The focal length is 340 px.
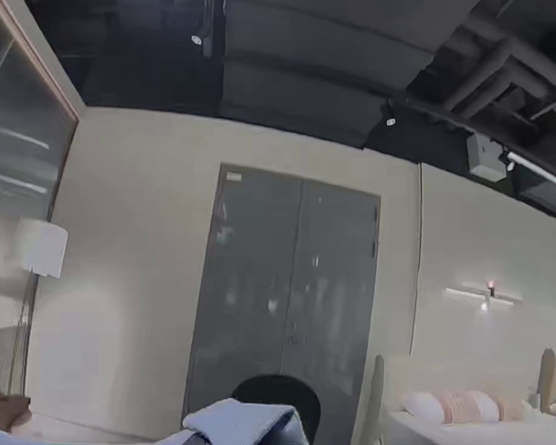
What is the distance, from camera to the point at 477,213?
326.1 centimetres

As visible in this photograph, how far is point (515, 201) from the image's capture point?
3.450 metres

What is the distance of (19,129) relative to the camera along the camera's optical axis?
6.113 feet

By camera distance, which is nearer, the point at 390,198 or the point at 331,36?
the point at 331,36

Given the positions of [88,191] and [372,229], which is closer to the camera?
[88,191]

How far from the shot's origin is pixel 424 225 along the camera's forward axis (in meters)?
3.080

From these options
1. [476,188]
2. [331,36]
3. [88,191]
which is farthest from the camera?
[476,188]

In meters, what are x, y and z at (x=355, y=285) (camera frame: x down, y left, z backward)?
(0.510, -0.662, -2.807)

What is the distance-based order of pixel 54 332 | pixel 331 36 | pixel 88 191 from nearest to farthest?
pixel 331 36 < pixel 54 332 < pixel 88 191

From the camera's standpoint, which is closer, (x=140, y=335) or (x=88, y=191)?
(x=140, y=335)

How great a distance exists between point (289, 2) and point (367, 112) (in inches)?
47.41

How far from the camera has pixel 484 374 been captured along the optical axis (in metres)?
2.599

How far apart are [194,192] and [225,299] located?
0.910 meters

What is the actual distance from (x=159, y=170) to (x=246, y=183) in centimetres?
73.9

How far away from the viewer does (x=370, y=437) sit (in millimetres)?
2326

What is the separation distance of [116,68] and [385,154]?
2.777 m

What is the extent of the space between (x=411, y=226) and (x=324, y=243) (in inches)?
35.31

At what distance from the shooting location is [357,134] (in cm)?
302.7

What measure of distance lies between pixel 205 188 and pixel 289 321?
4.192 feet

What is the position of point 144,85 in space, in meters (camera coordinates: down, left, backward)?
(-1.361, 1.215, -2.974)

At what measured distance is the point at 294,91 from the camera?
2584mm

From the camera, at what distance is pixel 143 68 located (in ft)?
9.956

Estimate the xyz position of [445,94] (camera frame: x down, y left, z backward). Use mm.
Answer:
(-1384, -1749, -3211)
